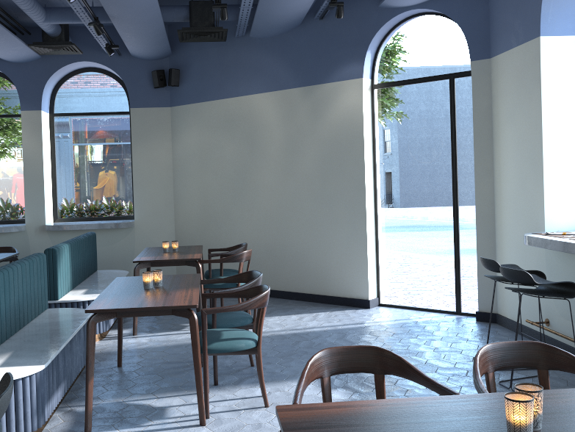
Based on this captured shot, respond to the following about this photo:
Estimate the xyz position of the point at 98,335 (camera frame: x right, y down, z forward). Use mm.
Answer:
(-1868, 1176, 6375)

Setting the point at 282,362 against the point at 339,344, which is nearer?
the point at 282,362

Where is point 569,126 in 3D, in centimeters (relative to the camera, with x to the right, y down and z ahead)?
(243, -78, 573)

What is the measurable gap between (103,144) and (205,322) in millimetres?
6529

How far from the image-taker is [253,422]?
414 cm

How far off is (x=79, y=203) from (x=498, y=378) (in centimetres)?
708

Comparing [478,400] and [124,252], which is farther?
[124,252]

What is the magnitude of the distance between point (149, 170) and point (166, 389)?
530 cm

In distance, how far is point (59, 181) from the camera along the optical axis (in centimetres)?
992

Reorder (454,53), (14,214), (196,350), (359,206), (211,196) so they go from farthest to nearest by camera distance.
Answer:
(14,214) → (211,196) → (359,206) → (454,53) → (196,350)

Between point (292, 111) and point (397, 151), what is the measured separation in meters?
1.48

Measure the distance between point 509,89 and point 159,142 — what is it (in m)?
5.21

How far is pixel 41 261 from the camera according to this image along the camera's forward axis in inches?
217

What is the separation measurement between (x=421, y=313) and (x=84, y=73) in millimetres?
6221

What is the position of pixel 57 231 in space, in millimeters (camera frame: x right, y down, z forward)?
(-3394, 224, 9470)

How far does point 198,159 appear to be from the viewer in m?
9.28

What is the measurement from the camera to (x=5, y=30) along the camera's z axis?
764 cm

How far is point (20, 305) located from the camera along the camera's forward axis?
4864 millimetres

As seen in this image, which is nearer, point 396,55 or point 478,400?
point 478,400

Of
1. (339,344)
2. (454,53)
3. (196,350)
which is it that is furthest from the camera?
(454,53)

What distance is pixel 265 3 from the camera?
272 inches

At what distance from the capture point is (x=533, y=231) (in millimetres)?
5947

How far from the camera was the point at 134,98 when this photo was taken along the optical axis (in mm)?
9516
